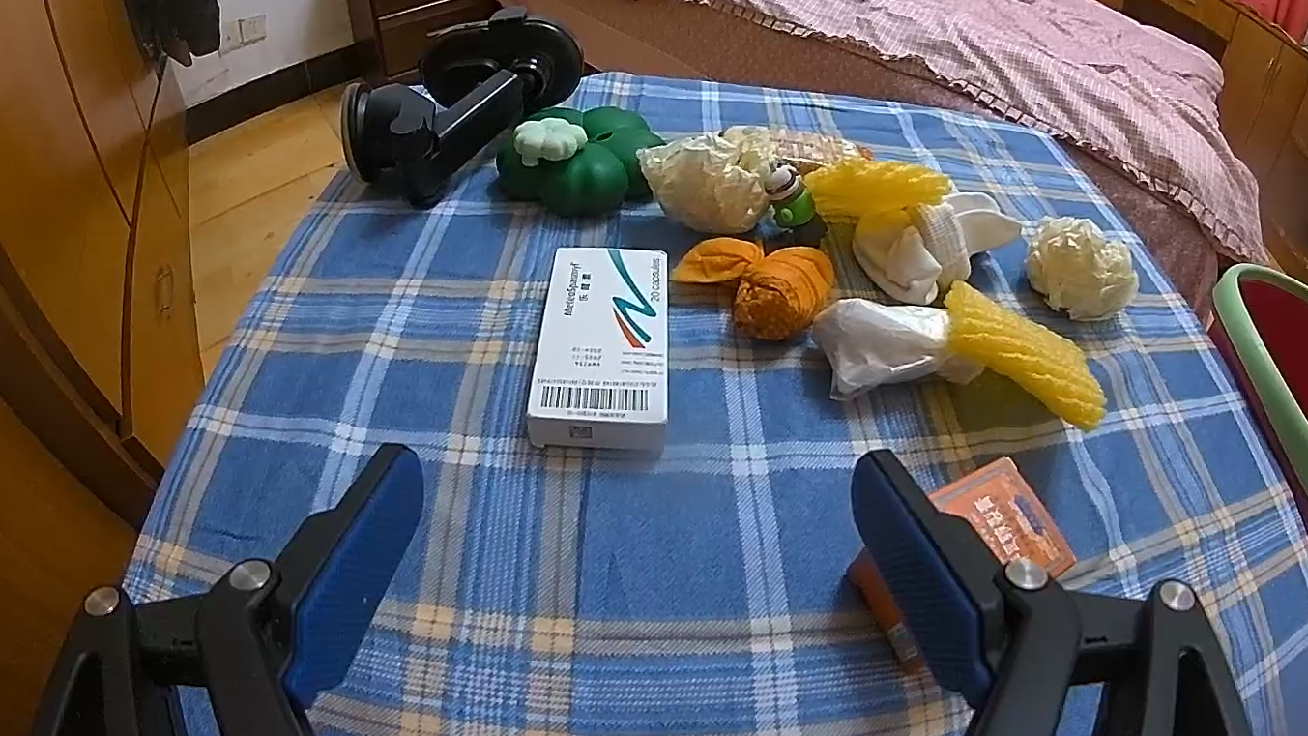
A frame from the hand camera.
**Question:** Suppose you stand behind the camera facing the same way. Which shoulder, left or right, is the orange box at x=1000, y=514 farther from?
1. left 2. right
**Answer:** 1.

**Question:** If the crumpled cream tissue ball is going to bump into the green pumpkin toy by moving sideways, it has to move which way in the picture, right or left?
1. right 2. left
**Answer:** 2.

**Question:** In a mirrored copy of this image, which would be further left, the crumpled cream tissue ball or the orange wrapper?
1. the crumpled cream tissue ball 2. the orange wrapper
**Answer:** 1.

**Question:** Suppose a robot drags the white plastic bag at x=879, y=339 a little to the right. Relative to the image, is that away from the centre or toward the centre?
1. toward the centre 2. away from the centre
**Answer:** 2.

